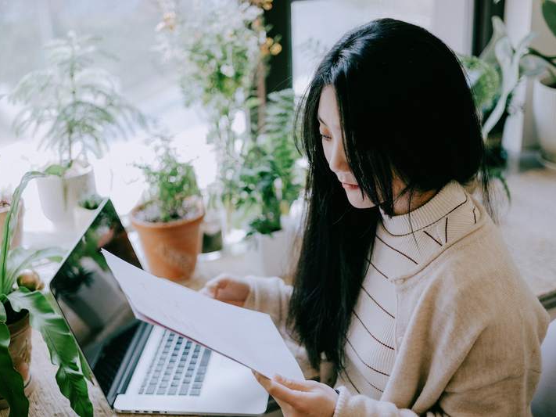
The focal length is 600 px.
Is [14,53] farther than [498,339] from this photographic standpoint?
Yes

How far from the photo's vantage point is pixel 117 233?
110 centimetres

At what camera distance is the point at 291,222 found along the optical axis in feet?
4.56

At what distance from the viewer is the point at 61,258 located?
1012 millimetres

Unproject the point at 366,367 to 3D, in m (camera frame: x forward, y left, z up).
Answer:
(0.97, -0.14, -0.26)

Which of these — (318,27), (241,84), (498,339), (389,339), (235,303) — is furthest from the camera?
(318,27)

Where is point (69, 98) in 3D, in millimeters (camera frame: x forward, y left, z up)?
(1384, 485, 255)

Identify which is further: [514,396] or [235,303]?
[235,303]

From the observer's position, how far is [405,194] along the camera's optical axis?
88cm

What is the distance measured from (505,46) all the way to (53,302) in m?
1.25

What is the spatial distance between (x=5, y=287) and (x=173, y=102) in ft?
2.84

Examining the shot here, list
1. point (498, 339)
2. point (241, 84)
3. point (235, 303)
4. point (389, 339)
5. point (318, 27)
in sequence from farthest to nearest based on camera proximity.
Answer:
point (318, 27), point (241, 84), point (235, 303), point (389, 339), point (498, 339)

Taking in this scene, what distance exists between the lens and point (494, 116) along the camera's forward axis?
1.48m

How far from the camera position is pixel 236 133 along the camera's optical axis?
144 cm

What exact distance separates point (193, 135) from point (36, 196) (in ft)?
1.67

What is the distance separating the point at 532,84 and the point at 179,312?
56.9 inches

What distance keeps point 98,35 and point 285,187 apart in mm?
623

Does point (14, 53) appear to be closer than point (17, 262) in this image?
No

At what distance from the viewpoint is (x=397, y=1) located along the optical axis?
1.81 metres

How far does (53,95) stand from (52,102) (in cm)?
5

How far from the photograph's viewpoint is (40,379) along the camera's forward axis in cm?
104

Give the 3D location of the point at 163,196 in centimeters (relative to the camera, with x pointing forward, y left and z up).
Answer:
(130, 25, 3)

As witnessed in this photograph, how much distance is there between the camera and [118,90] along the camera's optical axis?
1.52 m
